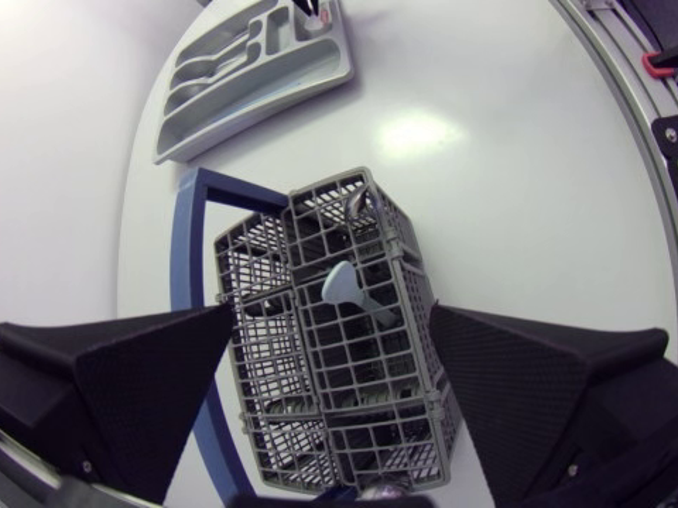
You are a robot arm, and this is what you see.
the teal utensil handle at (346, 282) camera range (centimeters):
17
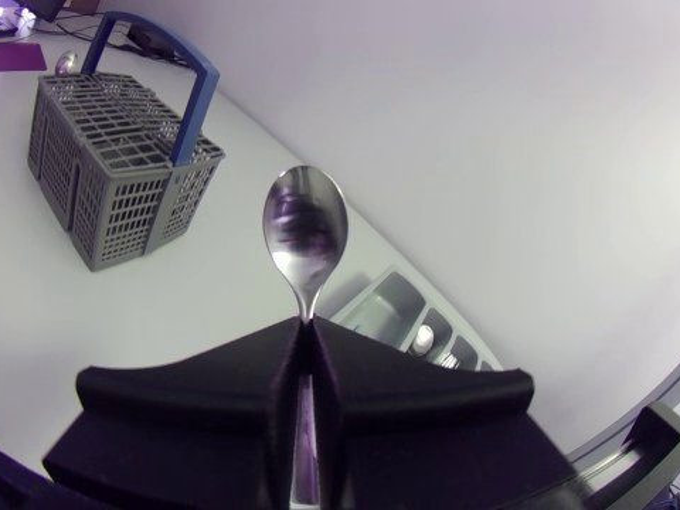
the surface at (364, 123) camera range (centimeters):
72
